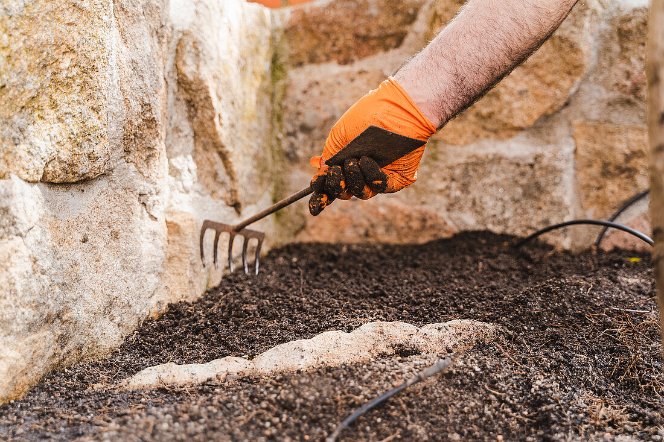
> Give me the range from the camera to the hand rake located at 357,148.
It's about 21.8 in away.
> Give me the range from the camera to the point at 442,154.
It's about 32.7 in away.
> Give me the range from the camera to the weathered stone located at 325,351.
It's about 19.4 in away.
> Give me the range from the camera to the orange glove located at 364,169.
It's about 21.8 in away.
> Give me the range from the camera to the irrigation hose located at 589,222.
It's about 27.4 in away.
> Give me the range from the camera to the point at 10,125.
It's about 17.3 in away.
